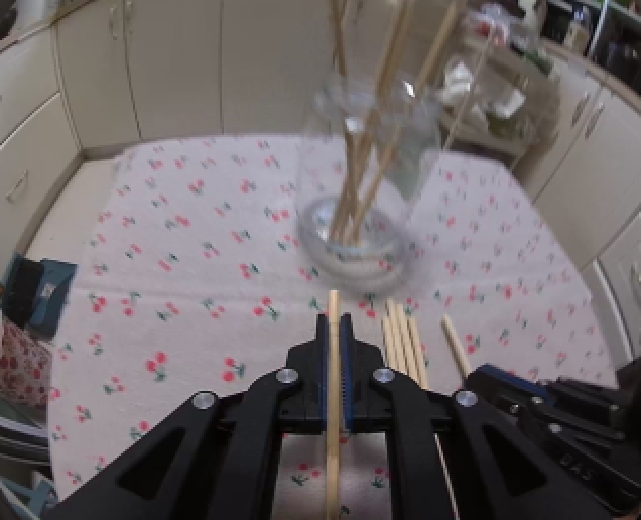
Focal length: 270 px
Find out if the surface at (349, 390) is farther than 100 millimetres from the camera no
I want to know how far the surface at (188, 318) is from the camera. 152 millimetres
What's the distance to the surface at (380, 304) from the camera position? 175 millimetres
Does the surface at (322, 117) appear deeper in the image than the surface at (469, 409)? yes
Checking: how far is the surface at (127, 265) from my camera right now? 163 millimetres
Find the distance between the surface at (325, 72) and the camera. 734 millimetres
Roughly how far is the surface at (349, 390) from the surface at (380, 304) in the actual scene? 102 millimetres
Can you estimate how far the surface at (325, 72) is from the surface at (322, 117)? 809 millimetres
